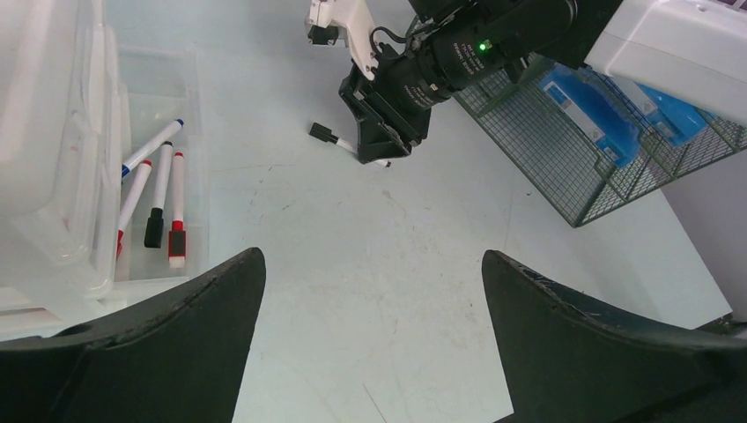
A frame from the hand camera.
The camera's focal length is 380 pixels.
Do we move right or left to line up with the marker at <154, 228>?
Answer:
Looks like left.
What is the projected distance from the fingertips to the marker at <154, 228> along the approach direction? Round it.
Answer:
The marker at <154, 228> is 11 centimetres ahead.
